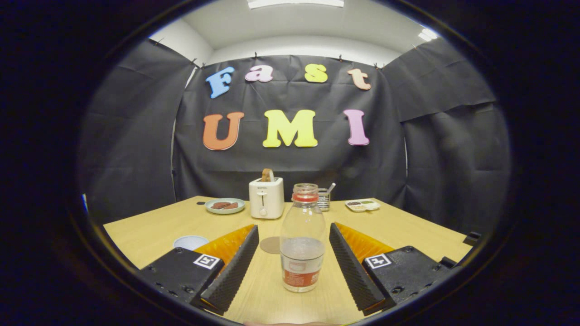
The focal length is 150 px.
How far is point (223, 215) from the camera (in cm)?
53.1
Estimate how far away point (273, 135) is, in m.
0.90
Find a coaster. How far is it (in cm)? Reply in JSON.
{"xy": [270, 242], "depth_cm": 35.8}
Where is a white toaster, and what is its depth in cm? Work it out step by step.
Pixel: (266, 191)
Edges: (249, 199), (283, 197)
Apparent size = √((283 − 249)² + (199 − 197)²) = 34 px
Real size ≈ 13.1 cm
Depth = focal length × real size ÷ apparent size = 150 × 13.1 ÷ 34 = 57.8 cm
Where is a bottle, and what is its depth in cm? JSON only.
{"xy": [302, 267], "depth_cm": 13.2}
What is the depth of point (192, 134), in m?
0.91
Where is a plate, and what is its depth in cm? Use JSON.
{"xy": [230, 200], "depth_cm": 70.1}
